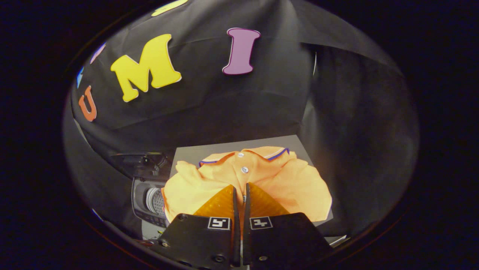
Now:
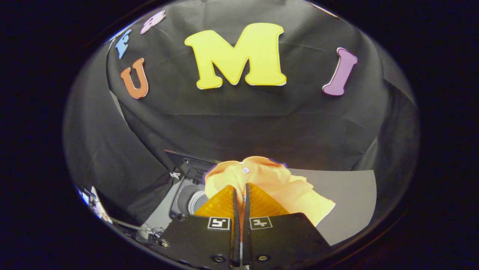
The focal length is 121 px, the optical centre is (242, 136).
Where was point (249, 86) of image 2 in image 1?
[156, 89]
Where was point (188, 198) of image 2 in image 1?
[143, 196]
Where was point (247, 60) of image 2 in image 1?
[149, 70]
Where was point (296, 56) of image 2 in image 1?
[186, 52]
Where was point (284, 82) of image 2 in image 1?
[180, 78]
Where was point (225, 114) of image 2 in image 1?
[149, 117]
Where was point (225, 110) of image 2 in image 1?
[148, 114]
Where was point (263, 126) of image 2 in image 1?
[179, 120]
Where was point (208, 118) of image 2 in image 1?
[140, 124]
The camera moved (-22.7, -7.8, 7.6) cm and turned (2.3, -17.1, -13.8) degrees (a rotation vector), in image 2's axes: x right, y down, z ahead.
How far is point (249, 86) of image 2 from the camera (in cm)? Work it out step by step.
In image 1: (156, 89)
Lens distortion: too large to triangulate
Depth ≈ 44.9 cm
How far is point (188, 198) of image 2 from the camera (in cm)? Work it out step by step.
In image 1: (143, 196)
Lens distortion: too large to triangulate
Depth ≈ 48.2 cm
